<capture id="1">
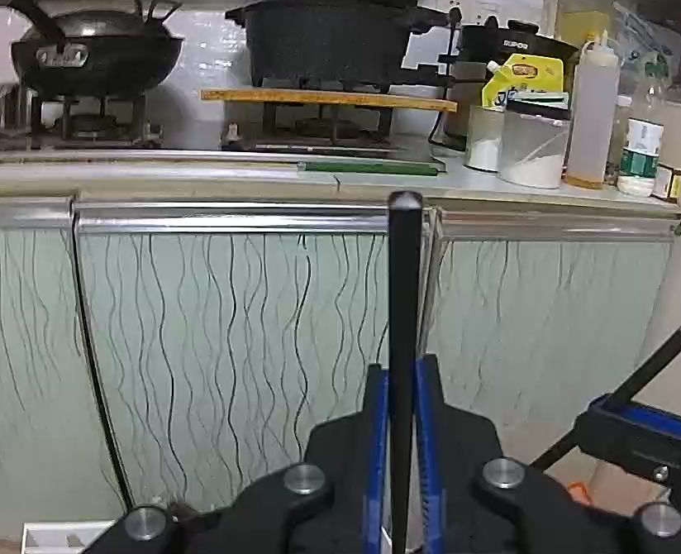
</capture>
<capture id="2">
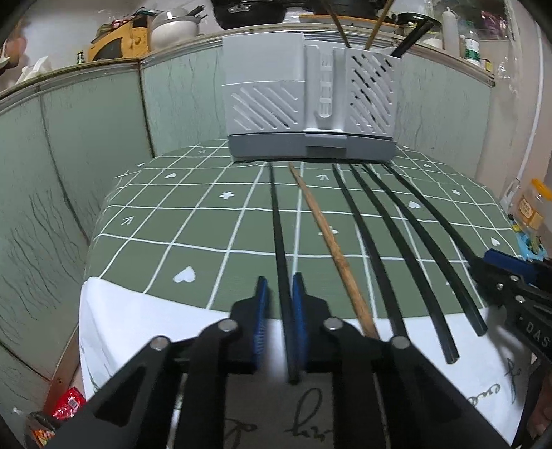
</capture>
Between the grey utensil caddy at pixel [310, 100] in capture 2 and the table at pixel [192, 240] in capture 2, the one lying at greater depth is the grey utensil caddy.
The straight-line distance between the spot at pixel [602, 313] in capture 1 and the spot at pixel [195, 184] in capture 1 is 24.6 in.
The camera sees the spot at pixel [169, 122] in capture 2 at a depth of 27.6 in.
